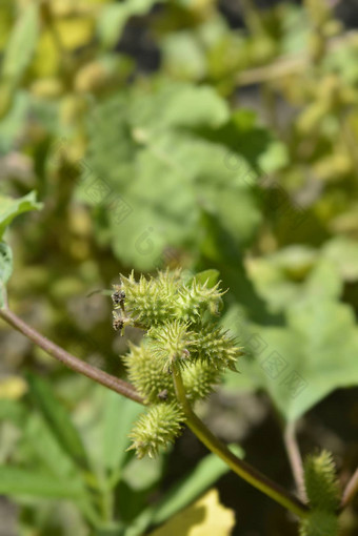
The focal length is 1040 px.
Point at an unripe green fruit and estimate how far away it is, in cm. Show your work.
Location: (148, 375)
Edges: (131, 345), (167, 399)
Apparent span = √((167 − 131)² + (399 − 345)²) = 65 px
Real span ≈ 1.7 cm
Depth = focal length × real span / apparent span = 1040 × 1.7 / 65 = 27.2 cm
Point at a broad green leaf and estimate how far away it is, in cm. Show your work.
Location: (171, 169)
Edges: (88, 203), (265, 131)
Apparent span = √((265 − 88)² + (203 − 131)²) = 191 px
Real span ≈ 8.0 cm
Depth = focal length × real span / apparent span = 1040 × 8.0 / 191 = 43.6 cm
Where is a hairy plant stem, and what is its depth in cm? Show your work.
Location: (231, 456)
Edges: (172, 370), (304, 516)
Apparent span = √((304 − 172)² + (516 − 370)²) = 197 px
Real span ≈ 5.2 cm
Depth = focal length × real span / apparent span = 1040 × 5.2 / 197 = 27.5 cm
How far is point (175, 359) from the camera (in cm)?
24.5
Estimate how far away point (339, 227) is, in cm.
49.0
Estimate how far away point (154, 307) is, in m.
0.25
